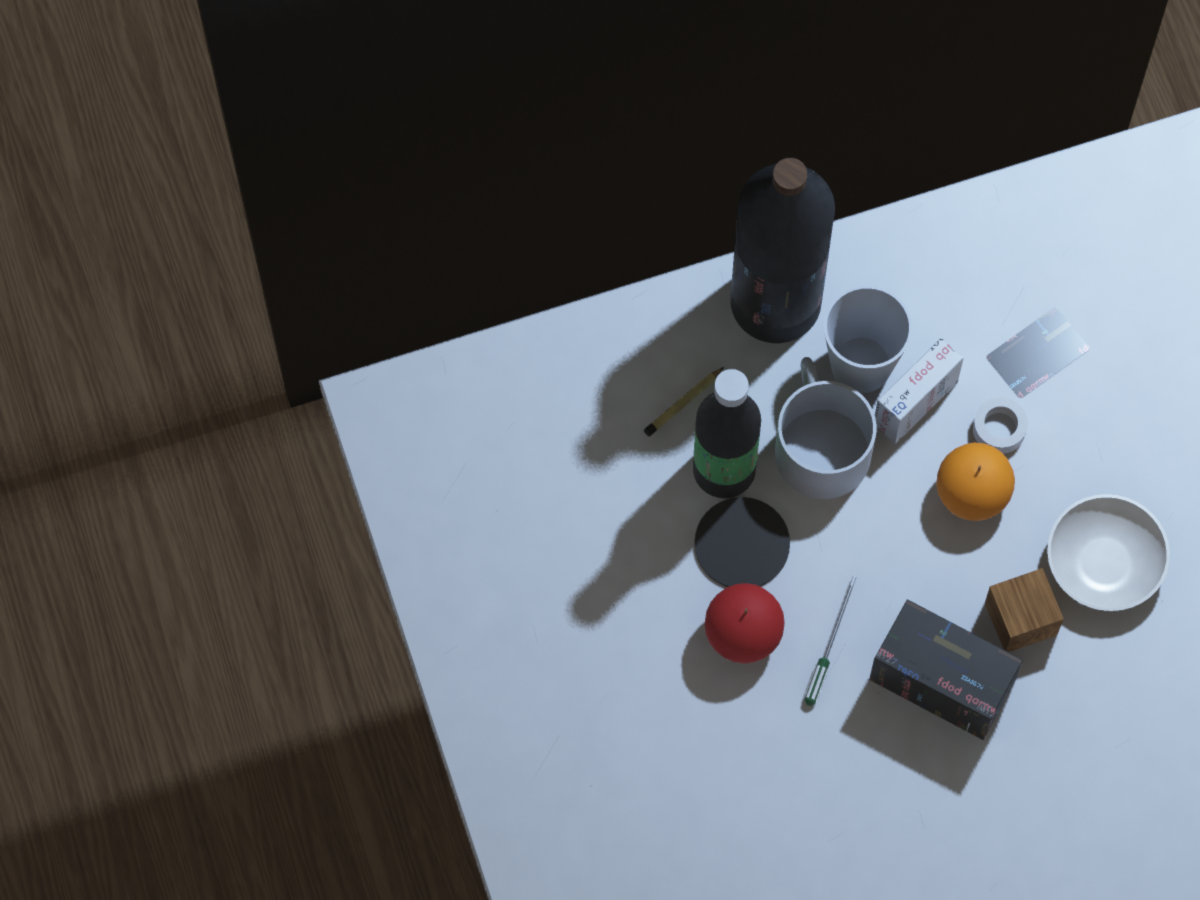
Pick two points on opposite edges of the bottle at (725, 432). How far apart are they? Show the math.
Physical span ≈ 5.9 cm
Endpoints: (695, 431), (759, 435)
Span in the image = √((759 - 695)² + (435 - 431)²) = 64 px
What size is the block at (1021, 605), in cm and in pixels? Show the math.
Physical span ≈ 6.2 cm
Endpoints: (1011, 579), (1036, 641)
Span in the image = √((1036 - 1011)² + (641 - 579)²) = 67 px
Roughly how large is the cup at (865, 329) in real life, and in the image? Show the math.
Physical span ≈ 9.9 cm
Endpoints: (839, 382), (885, 290)
Span in the image = √((885 - 839)² + (382 - 290)²) = 103 px
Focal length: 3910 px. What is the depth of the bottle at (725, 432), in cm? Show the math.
Distance = focal length · physical span / span in the image = 3910 · 5.9 / 64 = 360.5 cm
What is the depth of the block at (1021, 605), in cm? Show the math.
Distance = focal length · physical span / span in the image = 3910 · 6.2 / 67 = 361.8 cm
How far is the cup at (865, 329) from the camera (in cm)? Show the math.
Distance = focal length · physical span / span in the image = 3910 · 9.9 / 103 = 375.8 cm
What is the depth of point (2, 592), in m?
4.453
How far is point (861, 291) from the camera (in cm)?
366.8
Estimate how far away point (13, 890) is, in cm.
434.0
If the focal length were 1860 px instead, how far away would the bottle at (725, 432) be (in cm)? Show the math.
Distance = focal length · physical span / span in the image = 1860 · 5.9 / 64 = 171.5 cm
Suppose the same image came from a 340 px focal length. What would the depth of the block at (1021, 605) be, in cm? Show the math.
Distance = focal length · physical span / span in the image = 340 · 6.2 / 67 = 31.5 cm
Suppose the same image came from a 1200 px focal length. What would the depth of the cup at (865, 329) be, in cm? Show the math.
Distance = focal length · physical span / span in the image = 1200 · 9.9 / 103 = 115.3 cm
